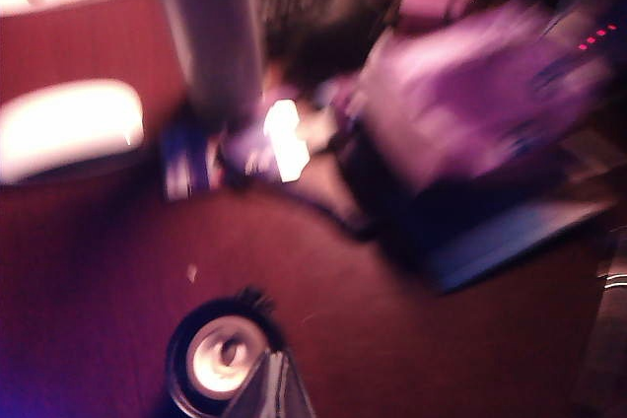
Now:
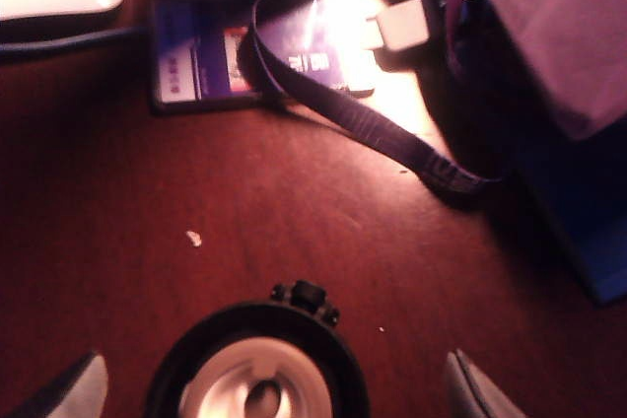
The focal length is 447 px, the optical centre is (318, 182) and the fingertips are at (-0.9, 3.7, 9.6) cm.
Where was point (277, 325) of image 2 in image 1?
[233, 310]
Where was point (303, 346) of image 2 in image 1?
[247, 320]
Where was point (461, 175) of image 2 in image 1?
[358, 221]
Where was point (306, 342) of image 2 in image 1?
[249, 317]
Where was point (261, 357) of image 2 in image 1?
[226, 327]
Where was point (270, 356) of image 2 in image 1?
[230, 326]
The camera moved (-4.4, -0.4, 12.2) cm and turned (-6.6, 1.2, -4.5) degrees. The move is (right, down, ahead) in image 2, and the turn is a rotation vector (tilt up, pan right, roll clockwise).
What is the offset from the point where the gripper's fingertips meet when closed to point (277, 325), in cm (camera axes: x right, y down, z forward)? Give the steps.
In image 1: (233, 310)
Lens distortion: small
Corrected for the turn = (233, 310) rotated by (6.6, -1.2, 4.5) degrees = (218, 249)
Shift in y = 249 - 325 = -76 px
Pixels from centre = 249 - 182 = 67 px
Depth = (focal length * move down - pixels from centre * move ahead) / shift = (447 * (-0.4) - 67 * 12.2) / (-76) = (-178.8 - 817.4) / (-76) = -996.2 / (-76) = 13.1 cm
Right of the camera = (x - centre x) * depth / focal length = (277 - 318) * 13.1 / 447 = -1.2 cm
Down from the camera = (y - centre y) * depth / focal length = (325 - 182) * 13.1 / 447 = 4.2 cm
From the fingertips = (right, down, depth) - fingertips = (-1.2, 4.2, 13.1) - (-0.9, 3.7, 9.6) = (-0.3, 0.5, 3.5) cm
Is that point where the fingertips would close? no
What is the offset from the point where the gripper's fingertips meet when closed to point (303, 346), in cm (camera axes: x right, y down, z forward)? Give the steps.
In image 1: (247, 320)
Lens distortion: small
Corrected for the turn = (247, 320) rotated by (6.6, -1.2, 4.5) degrees = (231, 260)
Shift in y = 260 - 346 = -86 px
Pixels from centre = 260 - 182 = 78 px
Depth = (focal length * move down - pixels from centre * move ahead) / shift = (447 * (-0.4) - 78 * 12.2) / (-86) = (-178.8 - 951.6) / (-86) = -1130.4 / (-86) = 13.1 cm
Right of the camera = (x - centre x) * depth / focal length = (303 - 318) * 13.1 / 447 = -0.4 cm
Down from the camera = (y - centre y) * depth / focal length = (346 - 182) * 13.1 / 447 = 4.8 cm
From the fingertips = (right, down, depth) - fingertips = (-0.4, 4.8, 13.1) - (-0.9, 3.7, 9.6) = (0.5, 1.1, 3.5) cm
Is that point where the fingertips would close? no
